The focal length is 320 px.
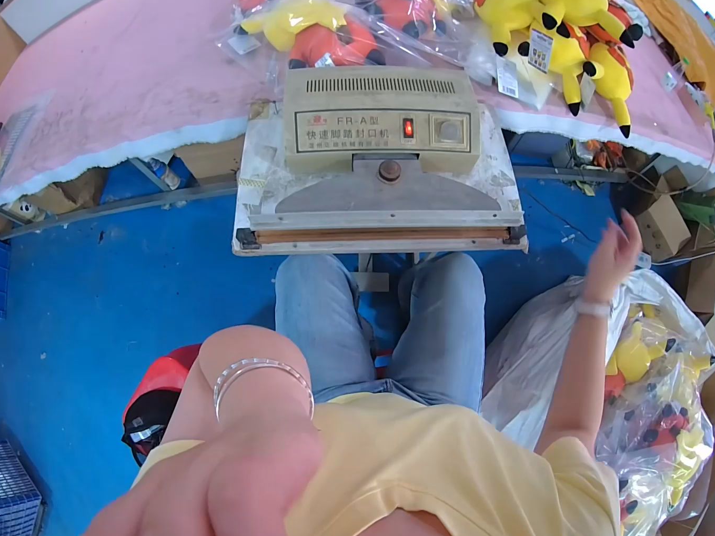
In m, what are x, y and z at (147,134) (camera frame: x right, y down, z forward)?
(-0.454, -0.292, 0.554)

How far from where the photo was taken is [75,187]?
958mm

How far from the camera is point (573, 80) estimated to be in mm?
529

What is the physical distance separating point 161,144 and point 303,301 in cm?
46.8

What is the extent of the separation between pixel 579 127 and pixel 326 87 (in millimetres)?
605

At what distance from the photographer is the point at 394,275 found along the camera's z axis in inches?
44.30

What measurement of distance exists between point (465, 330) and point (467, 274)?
11.6 centimetres

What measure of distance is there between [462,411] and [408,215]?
0.842 feet

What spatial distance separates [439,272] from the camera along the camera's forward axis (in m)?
0.67

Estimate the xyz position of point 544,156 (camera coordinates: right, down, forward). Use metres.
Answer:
(0.895, -0.514, 1.280)

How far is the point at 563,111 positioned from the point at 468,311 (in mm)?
511

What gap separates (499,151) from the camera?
1.743 feet

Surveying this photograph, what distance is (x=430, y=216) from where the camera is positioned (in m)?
0.43

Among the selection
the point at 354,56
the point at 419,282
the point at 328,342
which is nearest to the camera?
the point at 354,56

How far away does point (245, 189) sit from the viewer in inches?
19.94

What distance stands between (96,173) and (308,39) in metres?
1.27

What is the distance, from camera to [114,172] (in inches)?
45.53

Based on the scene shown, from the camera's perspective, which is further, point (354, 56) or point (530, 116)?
point (530, 116)

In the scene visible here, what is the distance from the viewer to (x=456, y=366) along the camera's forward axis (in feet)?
1.82

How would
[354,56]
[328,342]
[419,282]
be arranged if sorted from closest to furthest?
[354,56]
[328,342]
[419,282]

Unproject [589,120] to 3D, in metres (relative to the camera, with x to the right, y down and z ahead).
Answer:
(0.556, -0.334, 0.555)
